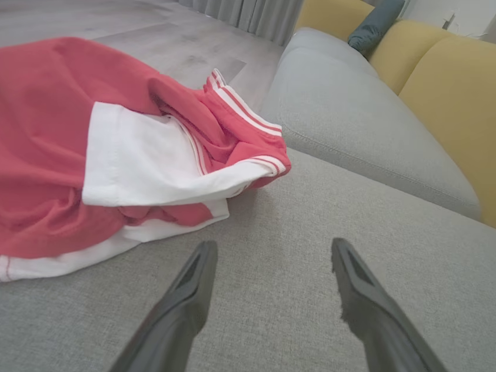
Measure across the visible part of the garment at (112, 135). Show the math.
True span ≈ 14.4 cm
Edge pixels: (96, 43), (132, 247)
Span in the image = √((132 − 96)² + (247 − 43)²) = 207 px
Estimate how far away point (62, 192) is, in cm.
17.1
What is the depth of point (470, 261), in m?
0.335
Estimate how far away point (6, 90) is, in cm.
17.1
